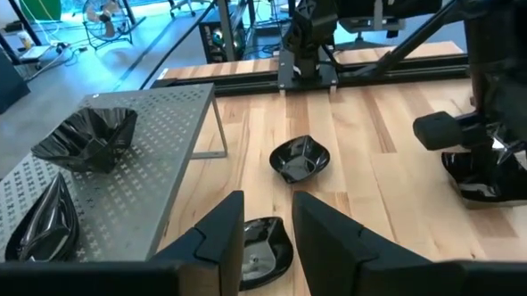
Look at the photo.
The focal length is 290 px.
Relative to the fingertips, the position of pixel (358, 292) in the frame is lower.
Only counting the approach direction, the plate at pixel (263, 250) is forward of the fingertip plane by 18.9 centimeters.
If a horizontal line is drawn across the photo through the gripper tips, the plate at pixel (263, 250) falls below it.
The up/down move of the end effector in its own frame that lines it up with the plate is 17.0 centimeters down.
